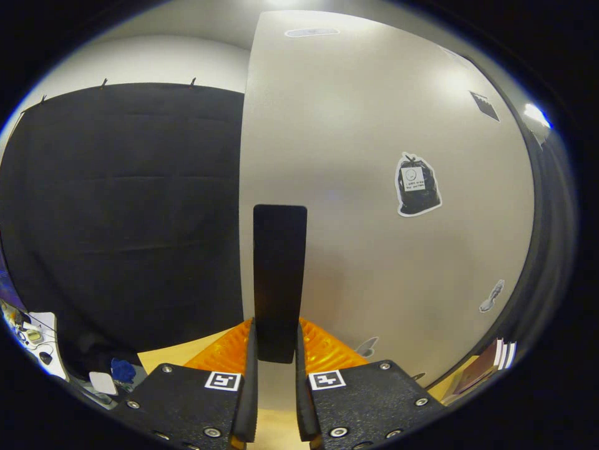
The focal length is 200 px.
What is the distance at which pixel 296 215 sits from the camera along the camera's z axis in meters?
0.12

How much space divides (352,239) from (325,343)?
91 millimetres

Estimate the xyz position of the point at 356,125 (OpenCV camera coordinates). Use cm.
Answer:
(5.1, -9.7, 15.2)

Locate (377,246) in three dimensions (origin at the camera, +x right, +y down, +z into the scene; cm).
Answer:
(6.3, 1.9, 15.7)

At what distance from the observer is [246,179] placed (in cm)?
15.8

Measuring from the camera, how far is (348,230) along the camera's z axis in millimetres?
157

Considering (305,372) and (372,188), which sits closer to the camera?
(305,372)

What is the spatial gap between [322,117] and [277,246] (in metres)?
0.13

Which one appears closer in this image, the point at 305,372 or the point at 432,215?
the point at 305,372

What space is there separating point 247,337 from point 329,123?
19.6 centimetres

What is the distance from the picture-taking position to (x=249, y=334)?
0.373 ft

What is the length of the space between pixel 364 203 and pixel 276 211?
7.4cm

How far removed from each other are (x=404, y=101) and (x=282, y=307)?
234 mm

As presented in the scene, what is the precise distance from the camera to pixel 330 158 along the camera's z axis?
0.507 ft

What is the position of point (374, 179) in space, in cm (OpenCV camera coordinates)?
(6.0, -4.2, 15.3)

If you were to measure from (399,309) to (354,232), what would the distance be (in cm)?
9.6

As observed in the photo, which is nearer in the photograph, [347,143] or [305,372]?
[305,372]

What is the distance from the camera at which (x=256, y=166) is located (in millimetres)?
158

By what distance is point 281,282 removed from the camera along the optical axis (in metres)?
0.12

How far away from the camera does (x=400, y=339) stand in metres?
0.16

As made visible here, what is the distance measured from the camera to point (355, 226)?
0.16 meters
